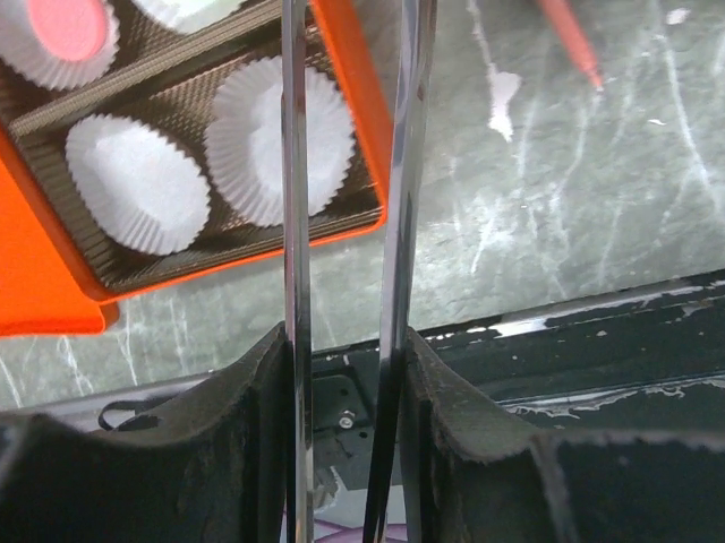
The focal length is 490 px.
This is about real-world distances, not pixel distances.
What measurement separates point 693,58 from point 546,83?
6.5cm

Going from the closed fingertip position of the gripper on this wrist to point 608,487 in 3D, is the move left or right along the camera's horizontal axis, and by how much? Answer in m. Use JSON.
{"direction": "right", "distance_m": 0.020}

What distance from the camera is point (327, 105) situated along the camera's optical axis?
25.2cm

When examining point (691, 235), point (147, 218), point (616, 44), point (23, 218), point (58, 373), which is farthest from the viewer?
point (58, 373)

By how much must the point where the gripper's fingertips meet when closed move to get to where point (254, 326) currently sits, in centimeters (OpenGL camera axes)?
(-7.3, -2.1, -20.2)

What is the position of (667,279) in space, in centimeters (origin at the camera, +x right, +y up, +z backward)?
(17.2, -0.5, -27.2)

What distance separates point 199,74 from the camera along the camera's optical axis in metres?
0.252

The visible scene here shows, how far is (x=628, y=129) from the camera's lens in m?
0.243

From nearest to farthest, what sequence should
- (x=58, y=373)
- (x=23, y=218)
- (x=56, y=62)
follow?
1. (x=56, y=62)
2. (x=23, y=218)
3. (x=58, y=373)

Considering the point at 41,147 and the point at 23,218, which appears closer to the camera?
the point at 41,147

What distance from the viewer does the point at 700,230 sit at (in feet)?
0.840

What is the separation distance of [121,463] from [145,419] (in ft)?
0.124

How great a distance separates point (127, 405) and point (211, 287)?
147mm

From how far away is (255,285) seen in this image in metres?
0.336

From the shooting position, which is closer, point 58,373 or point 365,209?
point 365,209

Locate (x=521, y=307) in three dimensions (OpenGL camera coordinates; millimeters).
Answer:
(98, -22, -298)

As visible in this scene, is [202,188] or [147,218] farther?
[147,218]

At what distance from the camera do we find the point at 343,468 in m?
0.387

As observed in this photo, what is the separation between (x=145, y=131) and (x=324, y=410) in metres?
0.221

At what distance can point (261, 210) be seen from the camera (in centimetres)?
28.8

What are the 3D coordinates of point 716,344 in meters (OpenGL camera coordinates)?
(0.206, -0.043, -0.279)

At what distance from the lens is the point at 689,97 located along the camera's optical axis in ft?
0.759

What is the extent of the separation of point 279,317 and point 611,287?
0.700 feet

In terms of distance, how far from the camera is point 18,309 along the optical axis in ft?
1.299

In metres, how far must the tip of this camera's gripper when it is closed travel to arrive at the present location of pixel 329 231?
0.115

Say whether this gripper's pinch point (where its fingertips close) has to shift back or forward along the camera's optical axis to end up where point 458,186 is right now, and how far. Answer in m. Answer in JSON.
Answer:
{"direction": "forward", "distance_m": 0.126}

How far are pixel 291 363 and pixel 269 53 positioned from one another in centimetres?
17.5
